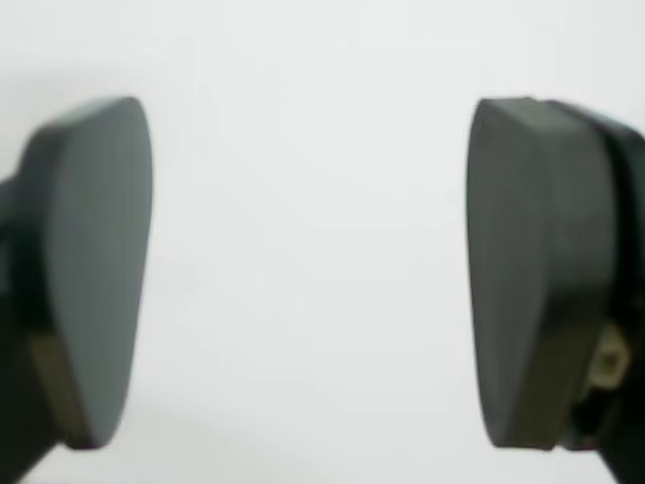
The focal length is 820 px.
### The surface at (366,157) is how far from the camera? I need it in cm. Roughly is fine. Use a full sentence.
The surface at (366,157) lies at roughly 22 cm from the camera.

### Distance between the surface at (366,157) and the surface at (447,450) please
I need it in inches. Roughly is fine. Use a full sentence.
distance from the surface at (366,157) to the surface at (447,450) is roughly 4 in

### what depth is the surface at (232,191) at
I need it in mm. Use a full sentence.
The range from the camera to the surface at (232,191) is 239 mm.

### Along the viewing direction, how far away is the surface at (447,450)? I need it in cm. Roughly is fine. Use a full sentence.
From where the picture was taken, the surface at (447,450) is about 24 cm away.

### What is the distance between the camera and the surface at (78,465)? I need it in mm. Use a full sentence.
In camera coordinates, the surface at (78,465) has a depth of 300 mm.

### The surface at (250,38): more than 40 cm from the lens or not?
no

